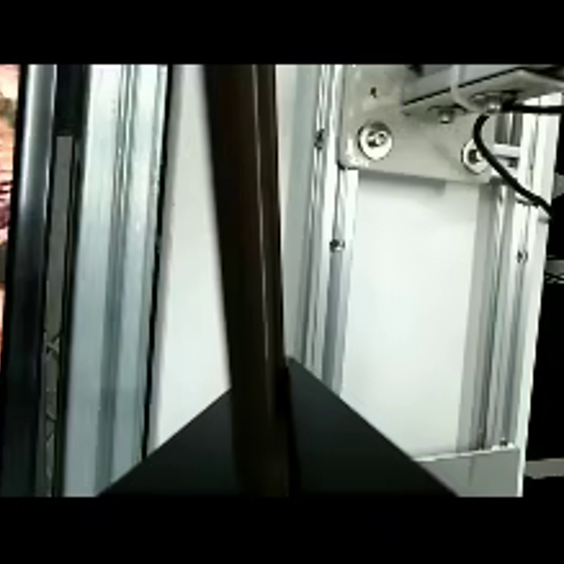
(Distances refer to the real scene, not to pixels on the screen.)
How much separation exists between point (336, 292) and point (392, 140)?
0.085 m

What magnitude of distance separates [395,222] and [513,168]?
0.281 ft

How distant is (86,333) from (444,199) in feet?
0.710

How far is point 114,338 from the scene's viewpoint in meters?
0.289

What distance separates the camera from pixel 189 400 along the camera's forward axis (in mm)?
305

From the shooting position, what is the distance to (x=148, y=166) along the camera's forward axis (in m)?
0.289

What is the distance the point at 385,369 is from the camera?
0.359m

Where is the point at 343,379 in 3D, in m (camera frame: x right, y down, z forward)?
(0.034, 0.054, 0.345)

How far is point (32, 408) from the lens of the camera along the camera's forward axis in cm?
27.6

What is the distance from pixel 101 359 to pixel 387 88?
0.650 feet

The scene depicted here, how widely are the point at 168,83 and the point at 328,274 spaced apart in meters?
0.123

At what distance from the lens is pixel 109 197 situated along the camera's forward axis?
284mm

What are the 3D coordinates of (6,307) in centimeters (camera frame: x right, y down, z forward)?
(-12.1, 1.1, 26.8)

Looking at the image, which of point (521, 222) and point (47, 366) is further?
point (521, 222)

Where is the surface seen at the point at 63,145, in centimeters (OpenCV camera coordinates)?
(-9.8, -6.1, 27.4)

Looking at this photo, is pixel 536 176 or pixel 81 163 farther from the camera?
pixel 536 176

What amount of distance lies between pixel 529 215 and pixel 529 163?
31mm

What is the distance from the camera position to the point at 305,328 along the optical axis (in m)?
0.325

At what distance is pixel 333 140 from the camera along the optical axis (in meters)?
0.318

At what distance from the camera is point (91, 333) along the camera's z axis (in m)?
0.285
